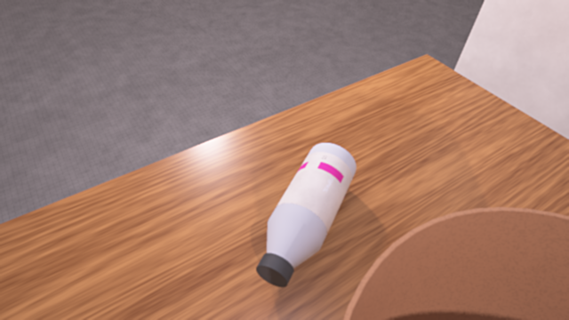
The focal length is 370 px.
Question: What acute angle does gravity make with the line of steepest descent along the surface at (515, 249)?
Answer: 2 degrees.

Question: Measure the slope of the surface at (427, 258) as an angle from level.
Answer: 87 degrees.

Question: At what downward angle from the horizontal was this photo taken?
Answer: 47 degrees.

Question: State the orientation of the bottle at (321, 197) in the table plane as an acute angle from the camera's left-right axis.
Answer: 65 degrees.

